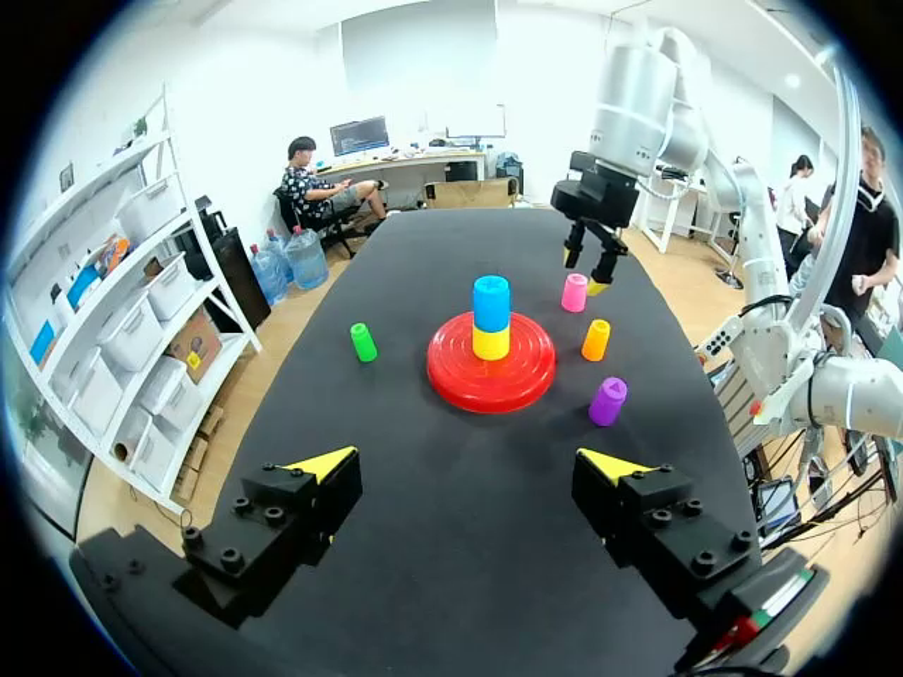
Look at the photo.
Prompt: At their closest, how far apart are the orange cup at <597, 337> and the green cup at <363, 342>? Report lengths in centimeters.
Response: 29.3

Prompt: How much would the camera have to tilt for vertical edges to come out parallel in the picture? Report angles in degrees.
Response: 42

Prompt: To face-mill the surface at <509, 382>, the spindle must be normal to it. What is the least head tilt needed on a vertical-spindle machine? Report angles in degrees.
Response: 4

